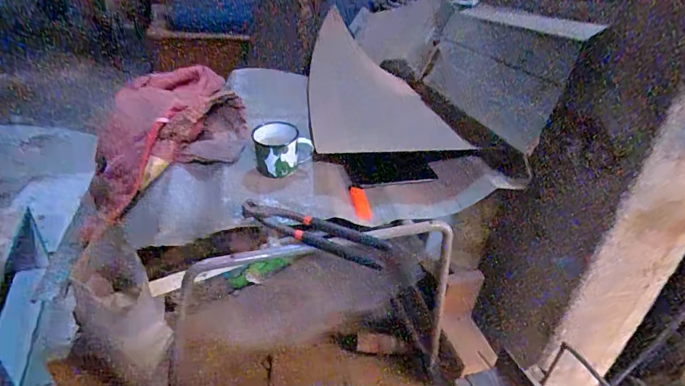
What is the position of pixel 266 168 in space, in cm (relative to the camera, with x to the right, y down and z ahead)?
(-12.7, -4.1, 71.5)

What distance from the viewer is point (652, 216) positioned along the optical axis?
69.6 centimetres

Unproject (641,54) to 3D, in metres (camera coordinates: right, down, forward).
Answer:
(0.417, -0.194, 0.597)

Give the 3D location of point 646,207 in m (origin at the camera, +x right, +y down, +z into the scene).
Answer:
(0.482, 0.023, 0.678)

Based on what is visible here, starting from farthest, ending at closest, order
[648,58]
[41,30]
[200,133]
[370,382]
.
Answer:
[370,382] > [200,133] > [648,58] > [41,30]

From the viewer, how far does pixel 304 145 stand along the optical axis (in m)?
0.72

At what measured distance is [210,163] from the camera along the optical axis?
0.78 metres

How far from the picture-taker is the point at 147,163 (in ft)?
2.63

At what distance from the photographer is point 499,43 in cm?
68.4

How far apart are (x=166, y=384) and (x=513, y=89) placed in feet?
2.65

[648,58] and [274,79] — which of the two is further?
[274,79]

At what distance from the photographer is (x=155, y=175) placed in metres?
0.81

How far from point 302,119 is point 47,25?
569mm

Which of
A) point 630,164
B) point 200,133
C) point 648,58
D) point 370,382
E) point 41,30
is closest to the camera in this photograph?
point 41,30

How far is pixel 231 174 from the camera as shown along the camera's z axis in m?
0.78

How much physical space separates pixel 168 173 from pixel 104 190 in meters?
0.16

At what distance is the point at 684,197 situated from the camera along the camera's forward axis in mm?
691

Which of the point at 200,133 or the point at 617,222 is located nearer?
the point at 617,222

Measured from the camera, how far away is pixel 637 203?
668mm

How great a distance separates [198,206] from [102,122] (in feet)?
0.73

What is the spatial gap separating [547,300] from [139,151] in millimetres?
813

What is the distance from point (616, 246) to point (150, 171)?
2.743ft

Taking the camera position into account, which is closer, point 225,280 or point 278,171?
point 278,171
